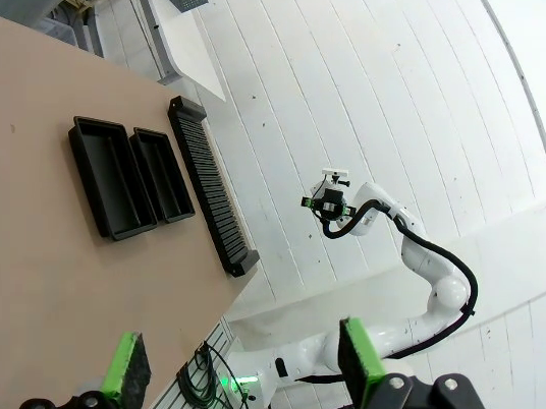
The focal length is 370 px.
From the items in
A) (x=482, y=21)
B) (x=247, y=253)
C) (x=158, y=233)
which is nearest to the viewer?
(x=158, y=233)

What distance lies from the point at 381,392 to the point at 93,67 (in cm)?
69.8

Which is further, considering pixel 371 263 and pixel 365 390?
pixel 371 263

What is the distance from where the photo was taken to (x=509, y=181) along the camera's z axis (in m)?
1.79

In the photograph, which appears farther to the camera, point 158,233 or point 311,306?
point 311,306

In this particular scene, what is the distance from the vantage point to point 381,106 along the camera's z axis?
6.412ft

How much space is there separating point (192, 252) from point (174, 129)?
32.6cm

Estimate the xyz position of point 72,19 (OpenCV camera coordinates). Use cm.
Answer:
(-136.8, -130.8, 207.3)

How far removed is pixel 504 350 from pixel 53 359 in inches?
92.11

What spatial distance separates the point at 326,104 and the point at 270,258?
94.7cm

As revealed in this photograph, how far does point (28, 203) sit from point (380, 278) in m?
1.88

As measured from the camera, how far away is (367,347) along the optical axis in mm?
117

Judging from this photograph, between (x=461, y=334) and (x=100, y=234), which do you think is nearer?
(x=100, y=234)

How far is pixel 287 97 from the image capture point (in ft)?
6.80

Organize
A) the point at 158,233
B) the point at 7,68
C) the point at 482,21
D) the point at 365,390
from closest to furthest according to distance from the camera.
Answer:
the point at 365,390 → the point at 7,68 → the point at 158,233 → the point at 482,21

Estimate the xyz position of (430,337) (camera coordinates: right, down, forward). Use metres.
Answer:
(0.421, 0.347, 0.873)

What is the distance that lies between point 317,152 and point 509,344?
1.67 m

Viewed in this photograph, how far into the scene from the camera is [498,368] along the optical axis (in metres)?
1.82

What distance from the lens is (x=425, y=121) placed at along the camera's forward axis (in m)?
1.90

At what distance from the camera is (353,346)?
11.8cm

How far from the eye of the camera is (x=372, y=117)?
1.97m

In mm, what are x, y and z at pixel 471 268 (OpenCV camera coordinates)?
(1106, 342, 1829)

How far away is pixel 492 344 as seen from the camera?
6.002 feet
